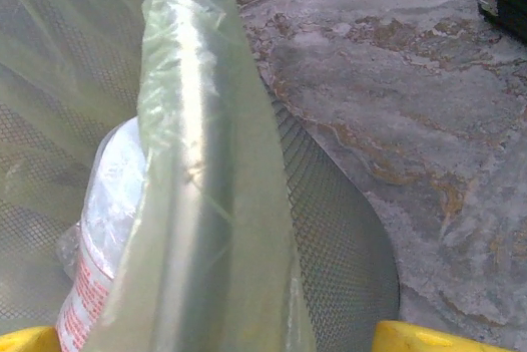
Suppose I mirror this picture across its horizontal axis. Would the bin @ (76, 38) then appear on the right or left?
left
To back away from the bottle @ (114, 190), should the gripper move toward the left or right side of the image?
right
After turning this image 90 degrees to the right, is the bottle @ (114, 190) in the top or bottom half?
top
